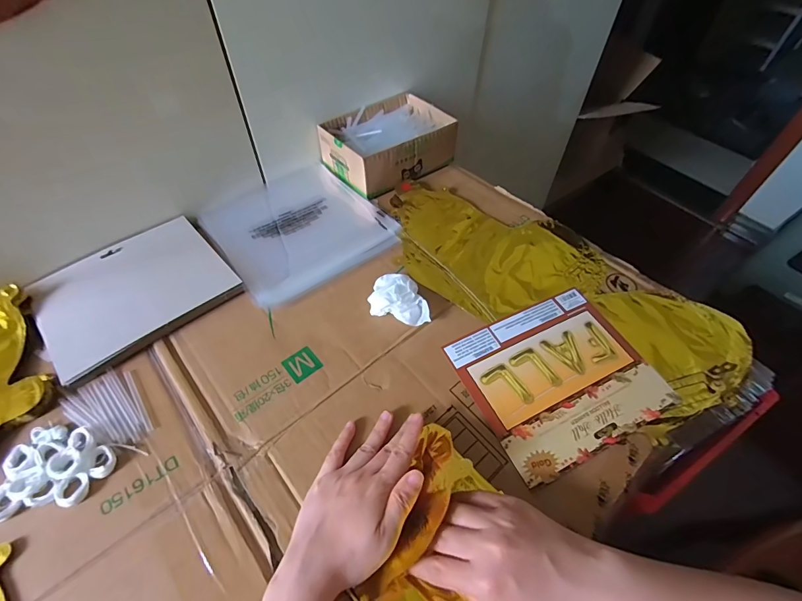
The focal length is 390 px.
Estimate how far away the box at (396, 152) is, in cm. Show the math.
Opposite edges: (326, 167), (456, 119)
True size ~ 22.2 cm
Size in pixels = sqrt((456 - 326)**2 + (167 - 119)**2) = 139 px
Depth = focal length * true size / size in pixels = 390 * 22.2 / 139 = 62.3 cm
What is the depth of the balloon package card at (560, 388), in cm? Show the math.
Opposite edges: (486, 420), (623, 338)
True size ~ 16.7 cm
Size in pixels = sqrt((623 - 486)**2 + (420 - 338)**2) = 160 px
Depth = focal length * true size / size in pixels = 390 * 16.7 / 160 = 40.7 cm
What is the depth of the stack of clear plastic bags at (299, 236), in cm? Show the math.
Opposite edges: (252, 298), (396, 221)
True size ~ 23.0 cm
Size in pixels = sqrt((396 - 252)**2 + (298 - 221)**2) = 163 px
Depth = focal length * true size / size in pixels = 390 * 23.0 / 163 = 55.0 cm
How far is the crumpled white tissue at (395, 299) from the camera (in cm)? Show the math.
Opposite edges: (367, 302), (427, 302)
True size ~ 7.0 cm
Size in pixels = 427 - 367 = 60 px
Depth = focal length * true size / size in pixels = 390 * 7.0 / 60 = 45.5 cm
